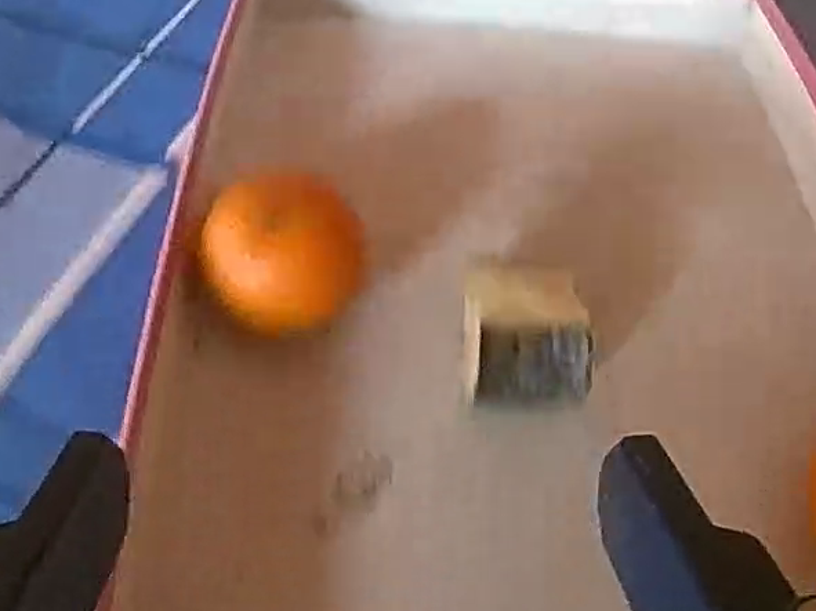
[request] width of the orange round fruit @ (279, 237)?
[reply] Around 38 millimetres, I'd say.
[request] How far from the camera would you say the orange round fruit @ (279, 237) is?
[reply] 185 millimetres, roughly.
